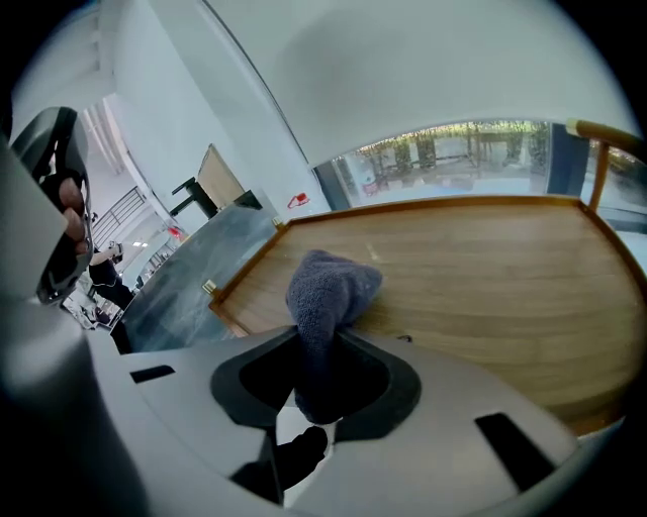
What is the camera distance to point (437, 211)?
208 millimetres

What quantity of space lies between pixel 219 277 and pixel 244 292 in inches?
4.64

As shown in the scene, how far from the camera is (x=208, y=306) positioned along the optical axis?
253mm

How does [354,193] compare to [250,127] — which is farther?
[354,193]

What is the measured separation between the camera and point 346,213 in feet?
1.038

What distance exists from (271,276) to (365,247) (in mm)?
174

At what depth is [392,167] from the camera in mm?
701

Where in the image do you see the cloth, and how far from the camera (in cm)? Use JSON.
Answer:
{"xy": [329, 287], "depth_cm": 10.5}

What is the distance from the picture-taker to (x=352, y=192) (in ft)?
2.504

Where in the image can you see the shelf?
(475, 272)

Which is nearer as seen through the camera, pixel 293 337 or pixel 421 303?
pixel 293 337

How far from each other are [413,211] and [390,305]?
17.6 cm

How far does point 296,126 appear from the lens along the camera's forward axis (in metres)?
0.427

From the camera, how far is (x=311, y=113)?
37.4cm

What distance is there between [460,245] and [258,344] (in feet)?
0.729

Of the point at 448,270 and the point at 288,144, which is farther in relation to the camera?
the point at 288,144

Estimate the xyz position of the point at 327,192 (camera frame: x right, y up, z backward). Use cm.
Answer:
(1.2, 25.8, -61.6)

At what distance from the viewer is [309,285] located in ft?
0.349

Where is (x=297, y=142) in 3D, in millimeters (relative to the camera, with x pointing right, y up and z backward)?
(-97, 406, -483)
